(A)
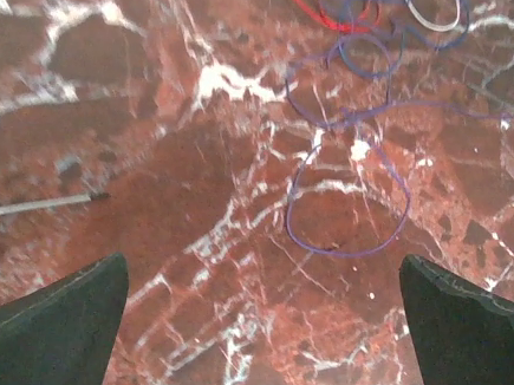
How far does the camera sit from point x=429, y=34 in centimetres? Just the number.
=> 45.9
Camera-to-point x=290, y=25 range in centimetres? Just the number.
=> 41.3
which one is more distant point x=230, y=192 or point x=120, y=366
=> point x=230, y=192
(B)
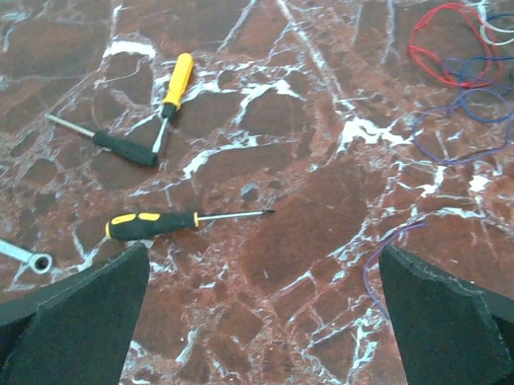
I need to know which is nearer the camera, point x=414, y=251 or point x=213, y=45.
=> point x=414, y=251
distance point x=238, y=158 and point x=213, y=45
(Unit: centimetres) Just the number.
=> 15.9
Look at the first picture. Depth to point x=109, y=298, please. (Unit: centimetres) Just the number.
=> 13.2
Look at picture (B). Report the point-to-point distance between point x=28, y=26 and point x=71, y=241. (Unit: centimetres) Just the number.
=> 30.2
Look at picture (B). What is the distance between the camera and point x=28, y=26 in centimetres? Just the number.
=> 49.3
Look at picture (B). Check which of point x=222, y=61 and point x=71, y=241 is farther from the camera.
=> point x=222, y=61
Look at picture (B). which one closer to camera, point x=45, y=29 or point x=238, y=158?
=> point x=238, y=158
